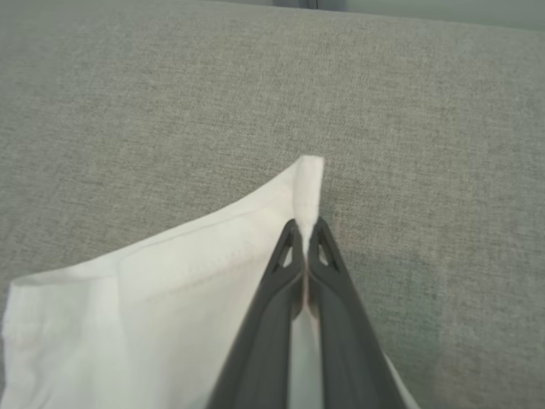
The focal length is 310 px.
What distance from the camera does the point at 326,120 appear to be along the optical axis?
0.420 feet

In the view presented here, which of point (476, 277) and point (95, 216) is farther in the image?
point (95, 216)

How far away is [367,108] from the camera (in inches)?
5.04

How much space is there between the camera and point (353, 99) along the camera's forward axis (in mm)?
131

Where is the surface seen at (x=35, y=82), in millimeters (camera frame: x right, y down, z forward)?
(-115, -60, 154)

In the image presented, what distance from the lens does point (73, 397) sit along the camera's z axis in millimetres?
105

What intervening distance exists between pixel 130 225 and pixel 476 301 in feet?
0.414

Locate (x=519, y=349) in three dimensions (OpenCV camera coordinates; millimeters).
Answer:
(79, 47, 92)

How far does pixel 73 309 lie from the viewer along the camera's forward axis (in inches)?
4.52

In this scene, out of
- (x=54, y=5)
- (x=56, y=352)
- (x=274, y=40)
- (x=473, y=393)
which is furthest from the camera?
(x=54, y=5)

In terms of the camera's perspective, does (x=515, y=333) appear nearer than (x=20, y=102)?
Yes

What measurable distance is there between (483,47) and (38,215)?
206mm

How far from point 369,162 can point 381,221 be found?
0.025 metres

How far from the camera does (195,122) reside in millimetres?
134

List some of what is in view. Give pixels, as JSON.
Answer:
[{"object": "garment", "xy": [157, 303]}]

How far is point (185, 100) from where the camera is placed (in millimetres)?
140

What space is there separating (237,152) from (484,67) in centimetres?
11.6

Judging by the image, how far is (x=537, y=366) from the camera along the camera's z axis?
3.55 inches
